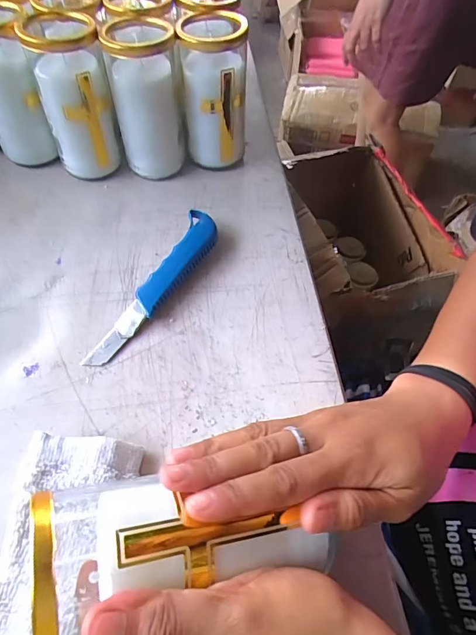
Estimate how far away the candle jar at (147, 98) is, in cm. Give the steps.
Opposite edges: (134, 17), (151, 179)
Real size across the line of sight ≈ 16.9 cm
Size in pixels = sqrt((151 - 134)^2 + (179 - 17)^2) = 163 px
Focal length ≈ 410 px
Distance from the camera = focal length * real size / size in pixels = 410 * 16.9 / 163 = 42.5 cm
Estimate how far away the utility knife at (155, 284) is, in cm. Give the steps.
Opposite edges: (209, 215), (101, 366)
Real size across the line of sight ≈ 16.5 cm
Size in pixels = sqrt((209 - 101)^2 + (366 - 215)^2) = 186 px
Distance from the camera = focal length * real size / size in pixels = 410 * 16.5 / 186 = 36.4 cm
